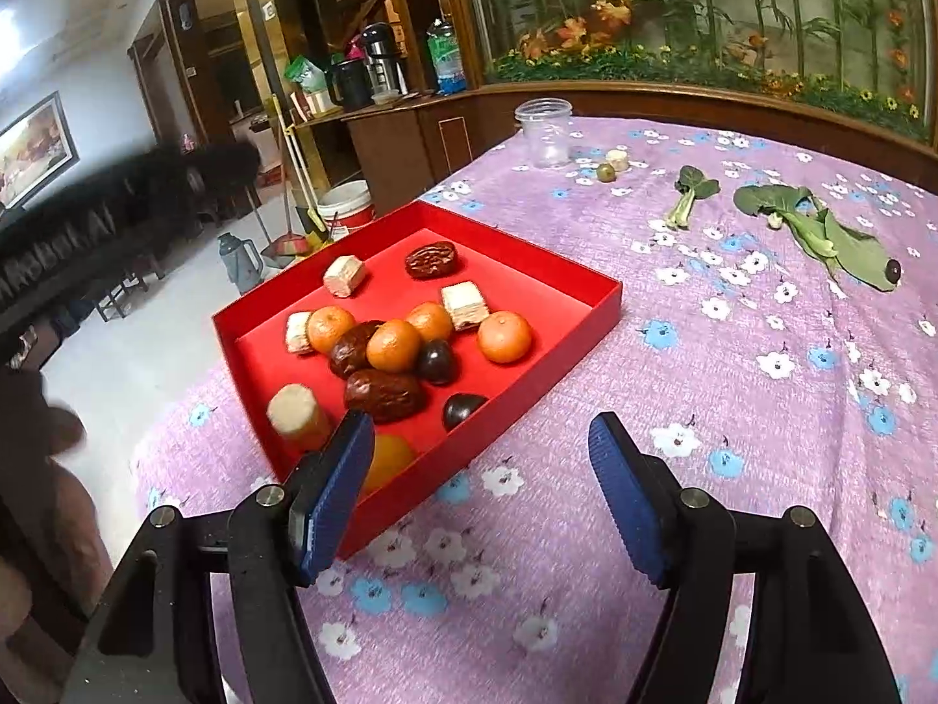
Is the small orange @ [328, 322] lost if only the right half of the frame is kept?
A: yes
B: no
Answer:
A
Does hugging the left side of the frame give less or more clearance from the small orange @ [328, 322] than hugging the right side?
A: more
B: less
Answer:
B
